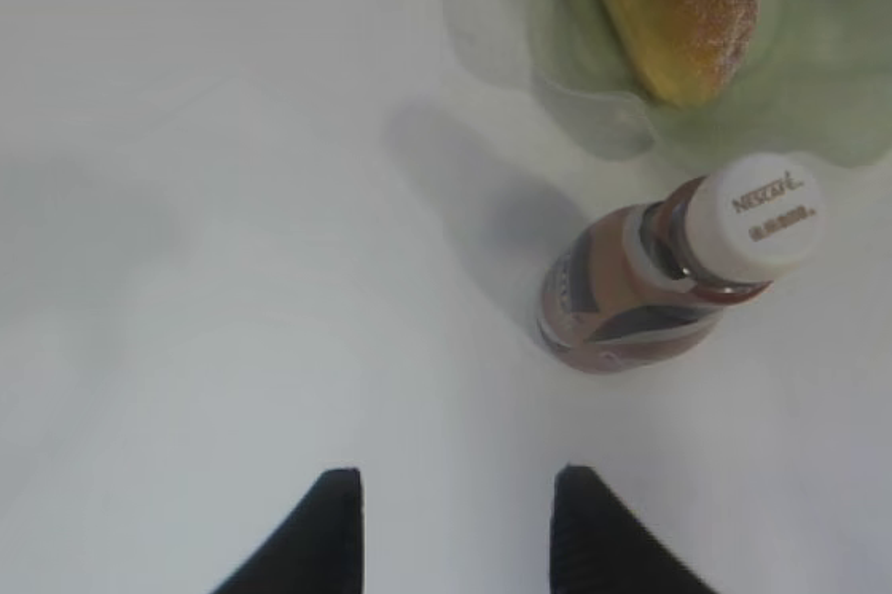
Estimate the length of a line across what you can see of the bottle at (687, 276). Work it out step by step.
True span: about 4.6 cm
Edge pixels: (651, 204), (713, 326)
Apparent span = sqrt((713 - 651)^2 + (326 - 204)^2) = 137 px
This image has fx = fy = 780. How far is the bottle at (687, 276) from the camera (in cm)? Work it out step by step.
Depth = focal length * true span / apparent span = 780 * 4.6 / 137 = 26.2 cm
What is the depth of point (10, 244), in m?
0.34
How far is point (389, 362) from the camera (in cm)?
35.2
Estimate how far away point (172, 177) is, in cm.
35.6
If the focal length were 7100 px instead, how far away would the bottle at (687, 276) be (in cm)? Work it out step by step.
Depth = focal length * true span / apparent span = 7100 * 4.6 / 137 = 238.4 cm
